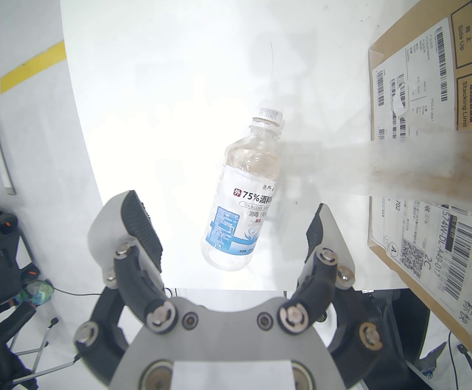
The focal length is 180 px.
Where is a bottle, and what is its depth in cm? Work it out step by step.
Pixel: (246, 187)
Endpoints: (224, 270), (267, 108)
Span in the image = sqrt((267 - 224)**2 + (270 - 108)**2) = 168 px
Real span ~ 17.3 cm
Depth = focal length * real span / span in the image = 180 * 17.3 / 168 = 18.5 cm
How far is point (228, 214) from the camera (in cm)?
18.0
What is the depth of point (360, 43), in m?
0.172
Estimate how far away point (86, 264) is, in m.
1.182
